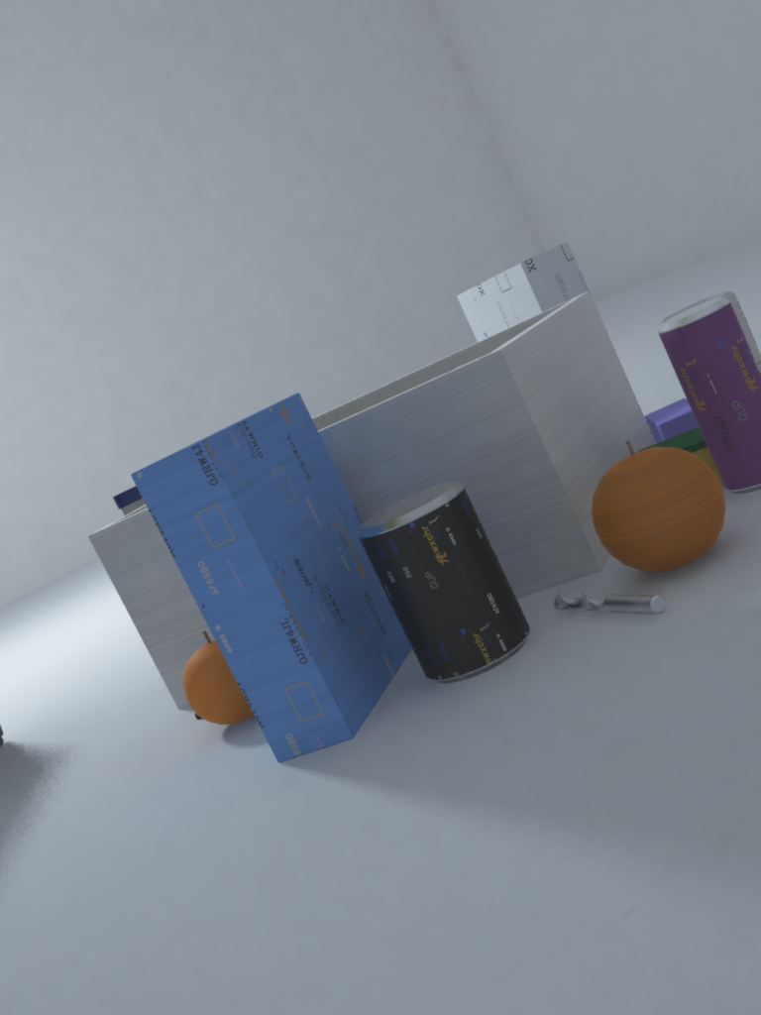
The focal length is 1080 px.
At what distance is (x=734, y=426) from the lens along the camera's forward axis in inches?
29.75

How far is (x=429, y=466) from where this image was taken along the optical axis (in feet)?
2.552

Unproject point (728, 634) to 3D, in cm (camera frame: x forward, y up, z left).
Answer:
(54.7, -6.5, -17.7)

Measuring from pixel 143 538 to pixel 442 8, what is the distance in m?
3.865

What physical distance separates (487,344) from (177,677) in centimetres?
42.3

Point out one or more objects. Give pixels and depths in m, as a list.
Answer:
- box (279, 574): 0.651 m

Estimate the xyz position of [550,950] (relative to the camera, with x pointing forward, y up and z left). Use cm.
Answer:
(36.4, -14.9, -5.7)

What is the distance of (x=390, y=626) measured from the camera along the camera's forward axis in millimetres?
765

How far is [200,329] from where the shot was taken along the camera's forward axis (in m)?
3.643

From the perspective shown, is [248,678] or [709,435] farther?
[709,435]

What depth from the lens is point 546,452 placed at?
742mm

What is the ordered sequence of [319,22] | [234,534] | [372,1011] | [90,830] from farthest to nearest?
1. [319,22]
2. [90,830]
3. [234,534]
4. [372,1011]

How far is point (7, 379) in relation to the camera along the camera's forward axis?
333.8cm

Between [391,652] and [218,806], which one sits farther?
[391,652]

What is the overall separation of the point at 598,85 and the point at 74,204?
72.28 inches

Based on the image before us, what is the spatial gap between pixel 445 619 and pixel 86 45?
3452 mm

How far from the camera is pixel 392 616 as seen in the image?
2.544 ft

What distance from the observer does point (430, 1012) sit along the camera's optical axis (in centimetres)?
36.2
